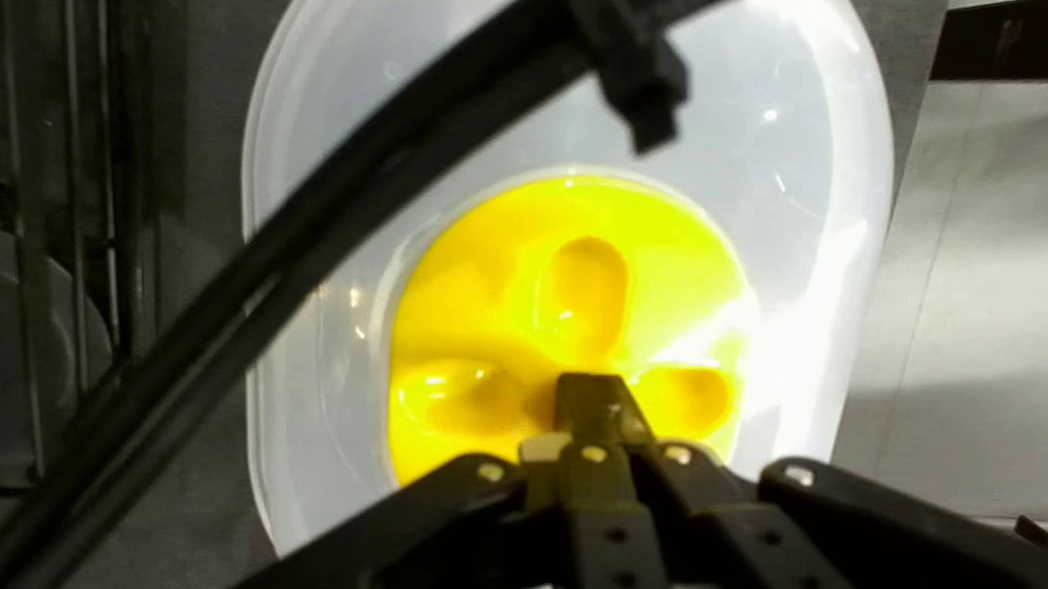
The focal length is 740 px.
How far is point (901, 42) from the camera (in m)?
0.261
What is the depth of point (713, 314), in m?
0.173
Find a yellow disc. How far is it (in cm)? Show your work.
Pixel: (581, 276)
Edge pixels: (391, 337), (754, 307)
Size in the image = sqrt((754 - 391)**2 + (337 - 307)**2) = 364 px
True size ~ 8.6 cm
Distance = focal length * true size / size in the image = 740 * 8.6 / 364 = 17.5 cm
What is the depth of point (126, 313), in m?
0.240
